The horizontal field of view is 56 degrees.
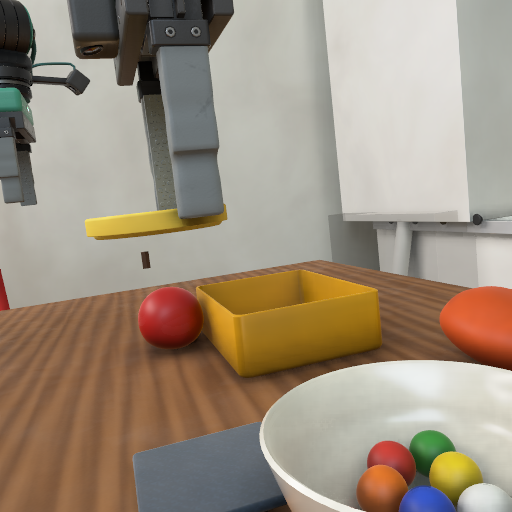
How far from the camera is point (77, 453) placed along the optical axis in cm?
33.1

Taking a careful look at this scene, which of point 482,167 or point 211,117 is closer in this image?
point 211,117

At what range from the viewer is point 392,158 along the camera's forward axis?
141.6 centimetres

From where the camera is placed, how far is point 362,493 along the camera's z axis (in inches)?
8.53

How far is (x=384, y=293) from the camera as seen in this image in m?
0.717

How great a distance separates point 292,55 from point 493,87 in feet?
2.702

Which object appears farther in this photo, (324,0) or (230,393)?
(324,0)

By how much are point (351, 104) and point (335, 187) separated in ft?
1.165

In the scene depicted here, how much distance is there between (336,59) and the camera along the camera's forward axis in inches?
64.58

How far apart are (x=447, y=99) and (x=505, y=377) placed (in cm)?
106.9

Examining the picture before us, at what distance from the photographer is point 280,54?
5.724ft

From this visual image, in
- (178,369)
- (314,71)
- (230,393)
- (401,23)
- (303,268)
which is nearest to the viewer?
(230,393)

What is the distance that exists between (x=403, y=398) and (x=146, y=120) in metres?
0.227

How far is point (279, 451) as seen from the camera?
8.94 inches

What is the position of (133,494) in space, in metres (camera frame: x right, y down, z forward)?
(-0.071, 0.138, 0.275)

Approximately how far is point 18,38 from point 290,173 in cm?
127.8

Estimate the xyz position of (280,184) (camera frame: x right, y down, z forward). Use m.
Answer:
(0.092, -0.267, 1.782)

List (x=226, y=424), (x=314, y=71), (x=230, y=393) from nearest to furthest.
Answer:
1. (x=226, y=424)
2. (x=230, y=393)
3. (x=314, y=71)

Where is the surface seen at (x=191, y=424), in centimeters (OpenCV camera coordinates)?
(-4.8, 12.6, 35.5)

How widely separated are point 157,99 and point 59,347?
0.442m

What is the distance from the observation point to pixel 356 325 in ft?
1.505

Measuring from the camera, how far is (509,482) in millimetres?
229
